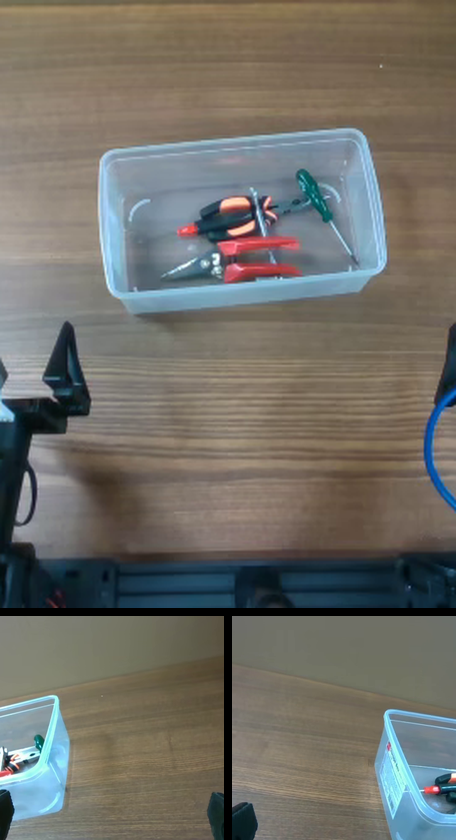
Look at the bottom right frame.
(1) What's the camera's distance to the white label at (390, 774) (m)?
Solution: 0.28 m
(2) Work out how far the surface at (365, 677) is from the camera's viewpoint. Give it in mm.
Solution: 593 mm
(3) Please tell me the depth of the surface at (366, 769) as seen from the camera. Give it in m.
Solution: 0.36 m
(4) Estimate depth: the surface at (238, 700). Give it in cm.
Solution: 45 cm
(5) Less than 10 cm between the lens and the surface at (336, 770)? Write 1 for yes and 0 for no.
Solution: 0
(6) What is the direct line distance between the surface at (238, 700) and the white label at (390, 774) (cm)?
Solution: 33 cm
